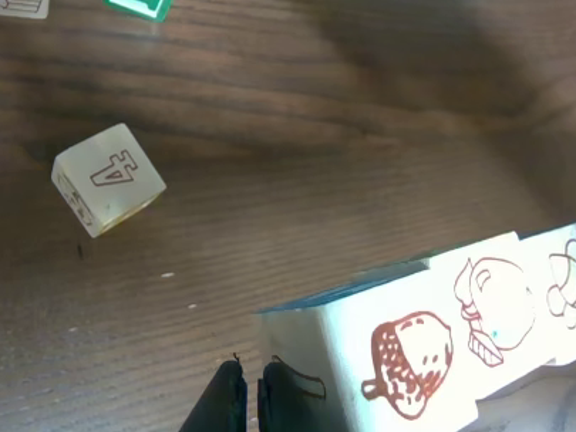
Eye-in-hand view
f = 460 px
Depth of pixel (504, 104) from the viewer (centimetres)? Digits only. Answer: 35.9
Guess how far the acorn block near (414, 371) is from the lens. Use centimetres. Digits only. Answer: 8.8
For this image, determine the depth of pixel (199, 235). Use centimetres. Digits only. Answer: 21.3
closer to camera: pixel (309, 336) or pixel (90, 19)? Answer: pixel (309, 336)
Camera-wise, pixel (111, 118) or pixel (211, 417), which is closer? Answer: pixel (211, 417)
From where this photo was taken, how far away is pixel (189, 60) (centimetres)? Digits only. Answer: 23.0
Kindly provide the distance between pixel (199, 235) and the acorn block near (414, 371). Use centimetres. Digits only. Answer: 14.2
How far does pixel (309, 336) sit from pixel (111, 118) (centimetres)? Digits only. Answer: 15.7
